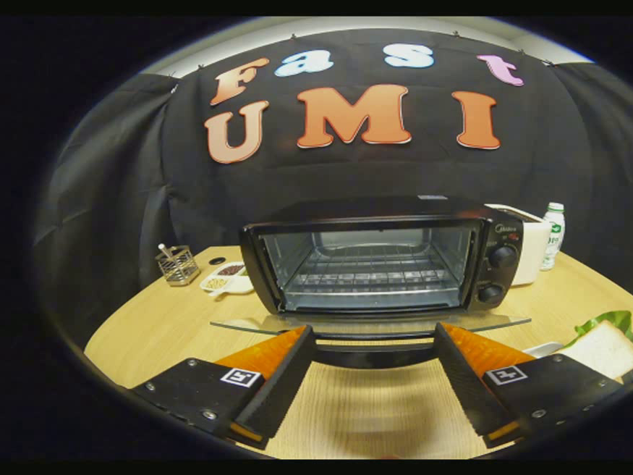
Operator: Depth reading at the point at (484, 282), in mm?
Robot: It's roughly 253 millimeters from the lens.
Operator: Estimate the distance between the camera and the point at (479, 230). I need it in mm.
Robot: The depth is 238 millimeters.
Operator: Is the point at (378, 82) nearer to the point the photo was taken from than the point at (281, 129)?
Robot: Yes.
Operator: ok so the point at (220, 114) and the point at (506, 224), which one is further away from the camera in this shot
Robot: The point at (220, 114) is further away.
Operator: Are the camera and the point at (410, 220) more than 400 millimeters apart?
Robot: No.
